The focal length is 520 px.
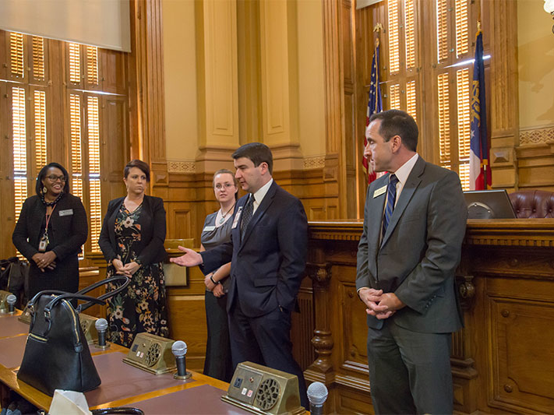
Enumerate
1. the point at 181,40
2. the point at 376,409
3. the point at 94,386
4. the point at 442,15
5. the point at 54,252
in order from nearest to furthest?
1. the point at 94,386
2. the point at 376,409
3. the point at 54,252
4. the point at 442,15
5. the point at 181,40

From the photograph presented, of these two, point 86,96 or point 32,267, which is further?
point 86,96

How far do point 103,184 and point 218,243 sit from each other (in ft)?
12.0

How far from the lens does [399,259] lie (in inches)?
73.1

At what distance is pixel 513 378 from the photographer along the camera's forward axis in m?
1.91

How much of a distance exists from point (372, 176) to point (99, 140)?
3186mm

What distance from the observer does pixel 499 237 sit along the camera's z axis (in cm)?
185

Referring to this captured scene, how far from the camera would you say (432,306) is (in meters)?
1.81

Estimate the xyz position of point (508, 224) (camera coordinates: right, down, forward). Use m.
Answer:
(0.80, 0.06, 1.80)

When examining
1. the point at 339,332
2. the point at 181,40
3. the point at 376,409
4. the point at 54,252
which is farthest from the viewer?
the point at 181,40

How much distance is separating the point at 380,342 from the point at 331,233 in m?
0.67

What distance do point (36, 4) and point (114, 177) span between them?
2.04 m

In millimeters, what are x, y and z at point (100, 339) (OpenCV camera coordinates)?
(-653, 491, 1931)

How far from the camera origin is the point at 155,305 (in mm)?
3451

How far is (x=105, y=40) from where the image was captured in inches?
240

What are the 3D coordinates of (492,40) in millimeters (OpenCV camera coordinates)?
(1945, -1515, 4719)

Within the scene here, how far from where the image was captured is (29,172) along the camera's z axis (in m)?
5.61

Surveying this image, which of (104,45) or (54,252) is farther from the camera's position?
(104,45)

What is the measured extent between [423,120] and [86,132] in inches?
149

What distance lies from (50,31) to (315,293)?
15.5 feet

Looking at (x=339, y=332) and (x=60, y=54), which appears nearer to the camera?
(x=339, y=332)

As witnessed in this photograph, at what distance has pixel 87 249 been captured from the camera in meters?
5.92

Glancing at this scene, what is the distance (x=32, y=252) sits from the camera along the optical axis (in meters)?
3.57
